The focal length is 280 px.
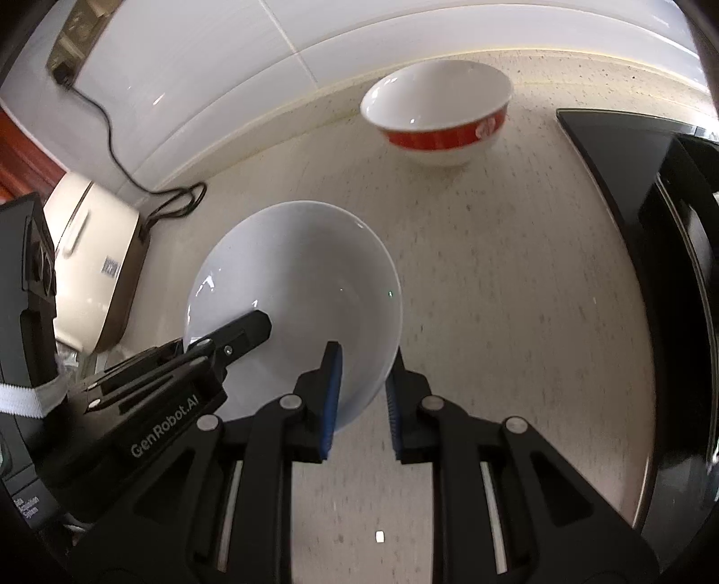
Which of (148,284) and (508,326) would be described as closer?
(508,326)

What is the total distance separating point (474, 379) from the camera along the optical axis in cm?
11.5

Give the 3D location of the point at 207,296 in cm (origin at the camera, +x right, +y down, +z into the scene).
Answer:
(-8.4, 0.4, 13.7)

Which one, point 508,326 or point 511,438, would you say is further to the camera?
point 508,326

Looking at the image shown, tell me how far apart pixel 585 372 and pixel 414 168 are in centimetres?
16.7

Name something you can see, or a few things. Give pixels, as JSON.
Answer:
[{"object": "black hob", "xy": [629, 180]}, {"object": "cream appliance", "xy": [95, 261]}, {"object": "red-banded white bowl", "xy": [436, 103]}]

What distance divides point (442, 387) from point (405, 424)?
55mm

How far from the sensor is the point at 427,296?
0.462 ft

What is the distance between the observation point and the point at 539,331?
0.111m

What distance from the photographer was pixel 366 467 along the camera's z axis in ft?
0.397

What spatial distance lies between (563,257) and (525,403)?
0.255ft

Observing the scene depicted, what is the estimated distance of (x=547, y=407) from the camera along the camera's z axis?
0.318ft

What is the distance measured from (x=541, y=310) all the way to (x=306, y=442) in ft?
0.386

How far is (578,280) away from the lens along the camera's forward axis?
4.33 inches

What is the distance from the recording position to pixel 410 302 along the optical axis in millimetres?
144

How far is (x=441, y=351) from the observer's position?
0.416 ft

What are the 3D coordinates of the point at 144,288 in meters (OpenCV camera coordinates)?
(-0.279, 0.000, 0.280)

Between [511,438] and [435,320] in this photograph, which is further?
[435,320]
